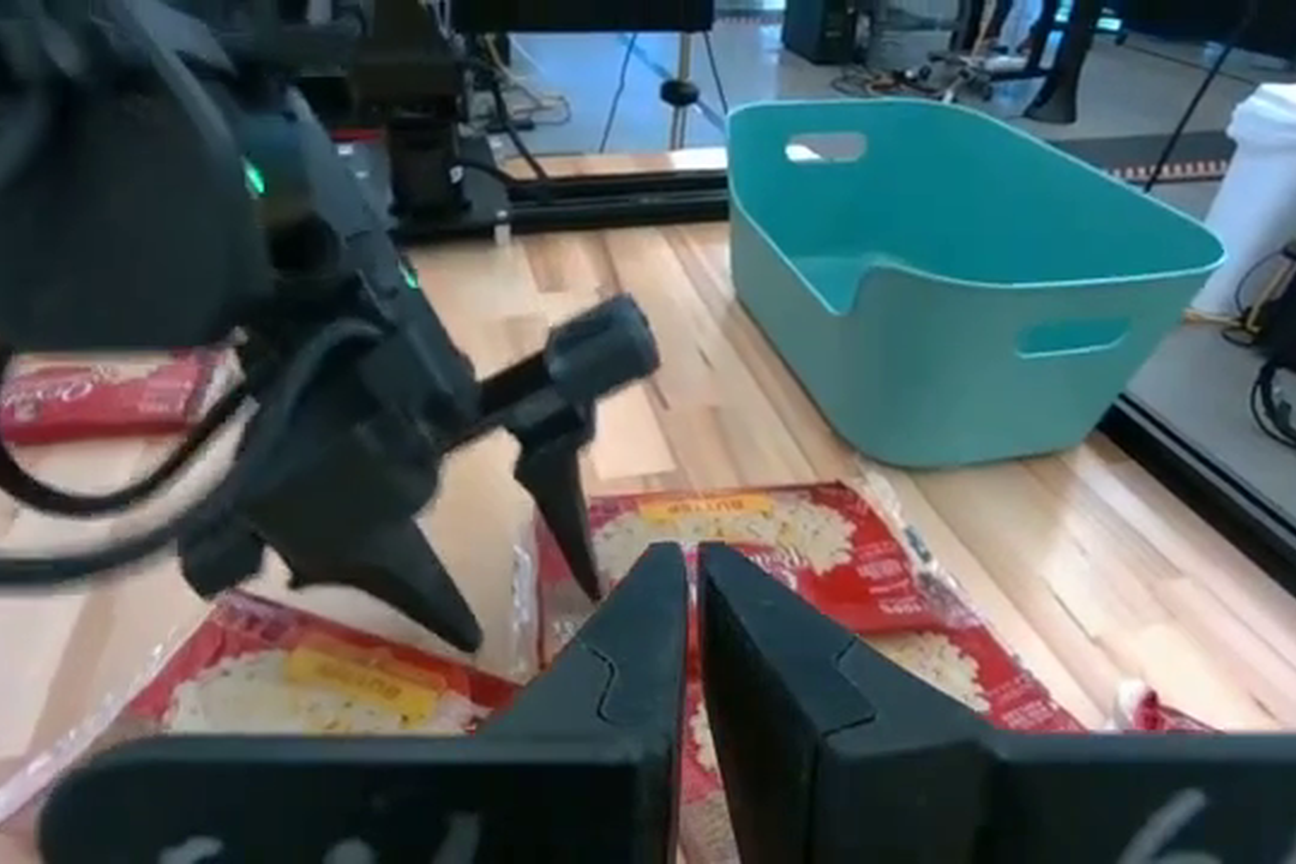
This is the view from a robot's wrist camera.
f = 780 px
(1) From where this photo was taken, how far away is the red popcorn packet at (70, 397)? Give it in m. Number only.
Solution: 0.419
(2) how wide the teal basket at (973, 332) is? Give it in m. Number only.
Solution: 0.277
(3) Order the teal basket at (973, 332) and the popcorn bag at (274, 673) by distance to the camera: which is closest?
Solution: popcorn bag
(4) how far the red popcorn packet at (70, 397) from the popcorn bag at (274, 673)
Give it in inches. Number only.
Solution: 9.6
